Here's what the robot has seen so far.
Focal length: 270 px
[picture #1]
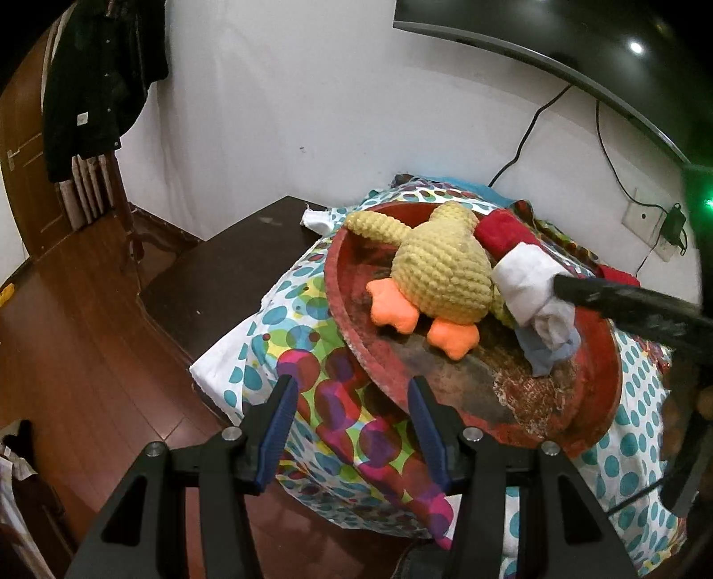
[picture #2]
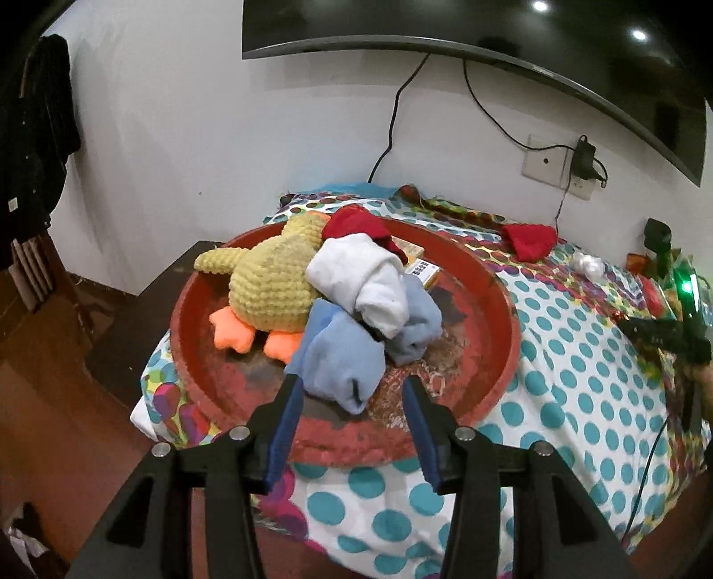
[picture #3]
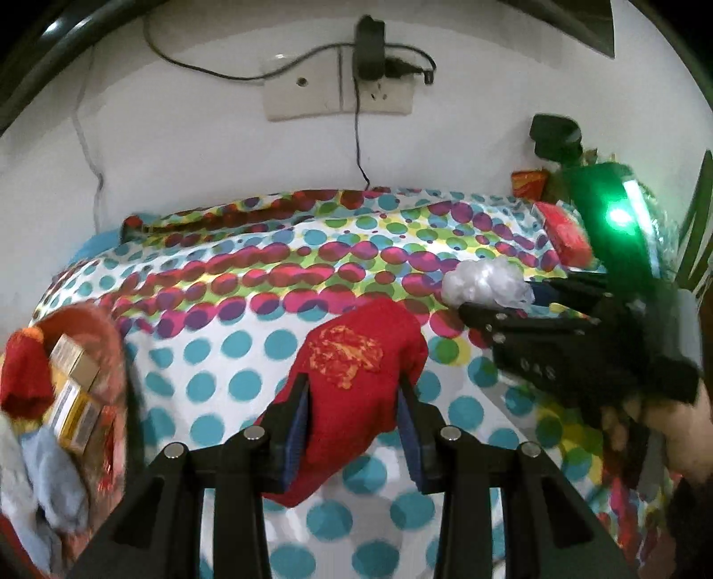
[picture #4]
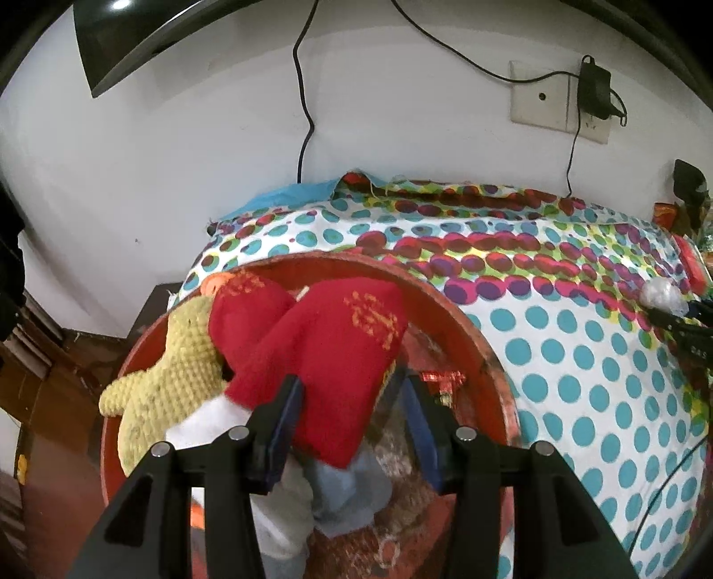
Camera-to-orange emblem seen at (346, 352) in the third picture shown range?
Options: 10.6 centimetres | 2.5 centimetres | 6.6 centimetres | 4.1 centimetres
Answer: 10.6 centimetres
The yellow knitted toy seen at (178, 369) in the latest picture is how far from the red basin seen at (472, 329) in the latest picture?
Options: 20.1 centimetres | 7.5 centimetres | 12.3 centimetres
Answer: 20.1 centimetres
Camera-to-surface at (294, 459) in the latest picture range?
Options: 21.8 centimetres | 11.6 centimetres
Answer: 11.6 centimetres
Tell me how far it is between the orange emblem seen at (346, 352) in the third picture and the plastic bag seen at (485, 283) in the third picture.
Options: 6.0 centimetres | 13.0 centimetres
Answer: 13.0 centimetres
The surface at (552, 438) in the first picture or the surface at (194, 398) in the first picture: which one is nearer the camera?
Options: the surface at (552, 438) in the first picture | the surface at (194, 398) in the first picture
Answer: the surface at (552, 438) in the first picture
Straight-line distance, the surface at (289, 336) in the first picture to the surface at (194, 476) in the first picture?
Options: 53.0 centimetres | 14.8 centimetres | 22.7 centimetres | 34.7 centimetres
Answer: 14.8 centimetres
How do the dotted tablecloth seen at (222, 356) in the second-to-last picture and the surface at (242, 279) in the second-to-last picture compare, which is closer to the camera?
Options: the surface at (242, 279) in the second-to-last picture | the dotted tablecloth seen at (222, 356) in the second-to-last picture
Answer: the dotted tablecloth seen at (222, 356) in the second-to-last picture
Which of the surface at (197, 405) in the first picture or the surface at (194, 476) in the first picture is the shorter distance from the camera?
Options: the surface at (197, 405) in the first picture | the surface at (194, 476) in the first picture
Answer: the surface at (194, 476) in the first picture
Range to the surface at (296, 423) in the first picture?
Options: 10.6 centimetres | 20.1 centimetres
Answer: 20.1 centimetres
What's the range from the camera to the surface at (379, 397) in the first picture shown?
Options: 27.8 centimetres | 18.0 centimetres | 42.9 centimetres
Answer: 18.0 centimetres
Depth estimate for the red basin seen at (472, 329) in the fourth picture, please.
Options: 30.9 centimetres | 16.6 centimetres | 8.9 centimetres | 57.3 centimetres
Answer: 16.6 centimetres
